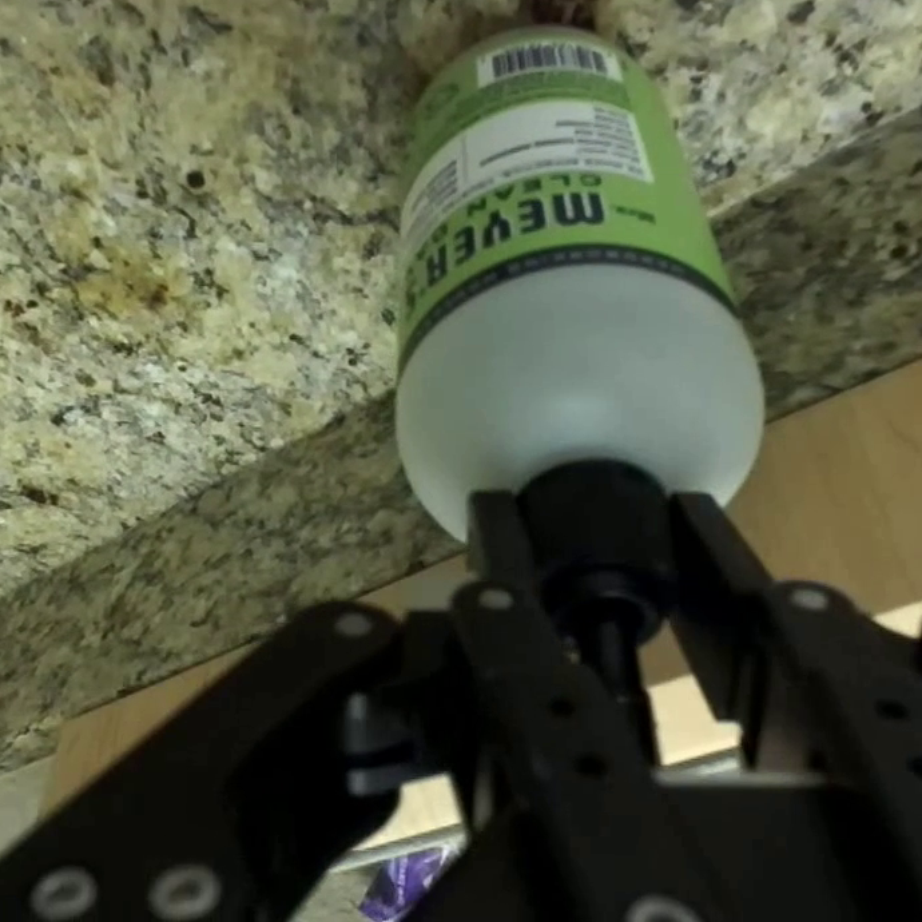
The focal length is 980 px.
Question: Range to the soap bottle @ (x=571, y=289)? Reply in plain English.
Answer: The soap bottle @ (x=571, y=289) sits about 16.3 cm away.

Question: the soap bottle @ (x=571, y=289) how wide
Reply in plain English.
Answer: Just about 5.9 cm.

